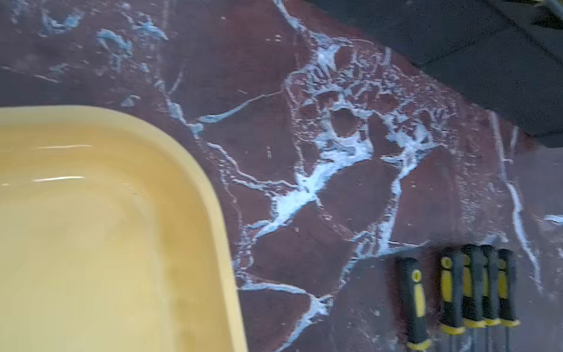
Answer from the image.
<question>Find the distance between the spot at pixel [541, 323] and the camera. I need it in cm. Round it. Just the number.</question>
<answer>38</answer>
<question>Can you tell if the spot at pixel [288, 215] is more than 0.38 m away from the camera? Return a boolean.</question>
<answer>False</answer>
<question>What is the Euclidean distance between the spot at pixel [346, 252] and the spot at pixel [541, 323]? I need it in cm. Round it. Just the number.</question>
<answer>25</answer>
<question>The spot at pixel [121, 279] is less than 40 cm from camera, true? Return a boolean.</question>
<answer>True</answer>
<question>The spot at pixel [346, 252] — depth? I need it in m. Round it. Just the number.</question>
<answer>0.27</answer>
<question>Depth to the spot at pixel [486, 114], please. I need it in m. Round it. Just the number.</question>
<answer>0.37</answer>
